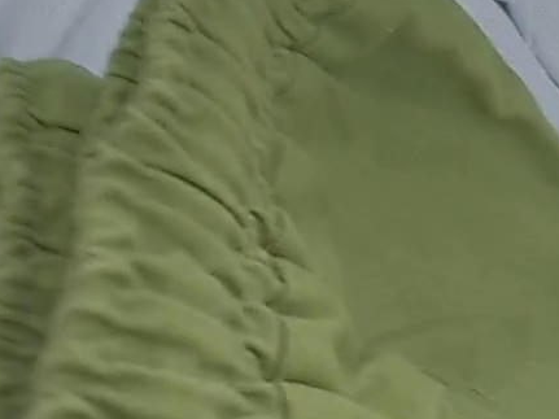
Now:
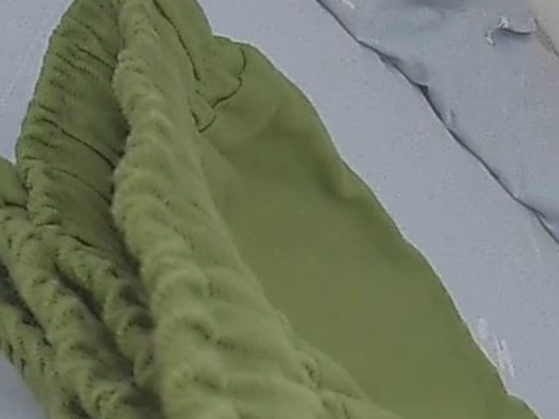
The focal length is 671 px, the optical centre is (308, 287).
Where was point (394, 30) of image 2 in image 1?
out of view
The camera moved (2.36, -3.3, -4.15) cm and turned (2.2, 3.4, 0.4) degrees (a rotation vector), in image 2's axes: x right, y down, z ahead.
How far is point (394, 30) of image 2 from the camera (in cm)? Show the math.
Same point in image 1: out of view, so can't triangulate
Depth: about 49.5 cm
